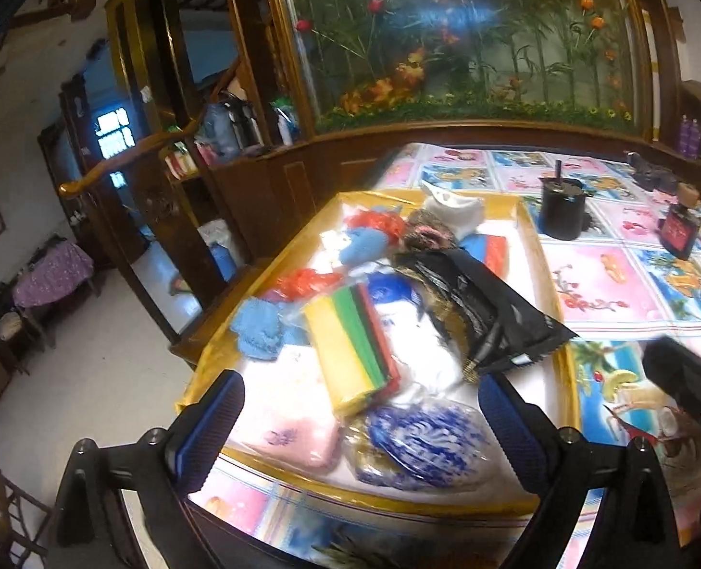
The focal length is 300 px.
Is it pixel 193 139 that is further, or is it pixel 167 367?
pixel 167 367

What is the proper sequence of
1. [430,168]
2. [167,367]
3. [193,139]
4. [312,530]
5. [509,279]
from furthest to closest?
1. [167,367]
2. [193,139]
3. [430,168]
4. [509,279]
5. [312,530]

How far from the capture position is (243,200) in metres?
1.571

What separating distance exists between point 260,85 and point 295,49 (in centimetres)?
28.5

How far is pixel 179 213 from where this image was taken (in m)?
0.699

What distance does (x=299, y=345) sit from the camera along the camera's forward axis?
195mm

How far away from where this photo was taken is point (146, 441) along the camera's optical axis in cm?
5.9

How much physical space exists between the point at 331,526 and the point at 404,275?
17.7cm

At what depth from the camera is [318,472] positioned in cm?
13.6

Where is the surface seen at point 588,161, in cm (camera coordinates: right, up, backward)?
(56.9, 30.2, -49.3)

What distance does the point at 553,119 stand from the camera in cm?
98.9

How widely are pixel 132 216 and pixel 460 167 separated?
3.735 m

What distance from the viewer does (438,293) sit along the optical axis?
187 mm

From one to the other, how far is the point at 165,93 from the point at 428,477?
2350mm

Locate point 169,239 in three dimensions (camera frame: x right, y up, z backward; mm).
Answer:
(-477, 118, -668)

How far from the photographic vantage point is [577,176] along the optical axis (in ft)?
1.386

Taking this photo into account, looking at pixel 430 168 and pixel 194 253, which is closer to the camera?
pixel 430 168

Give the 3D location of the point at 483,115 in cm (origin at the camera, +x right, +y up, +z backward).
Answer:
(62.4, 81.2, -113.2)

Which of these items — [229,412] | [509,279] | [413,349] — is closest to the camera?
[229,412]

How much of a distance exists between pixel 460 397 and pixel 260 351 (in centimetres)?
14.5

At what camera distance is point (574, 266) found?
0.241m

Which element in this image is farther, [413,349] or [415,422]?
[413,349]

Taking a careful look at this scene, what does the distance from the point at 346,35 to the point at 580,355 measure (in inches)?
61.79
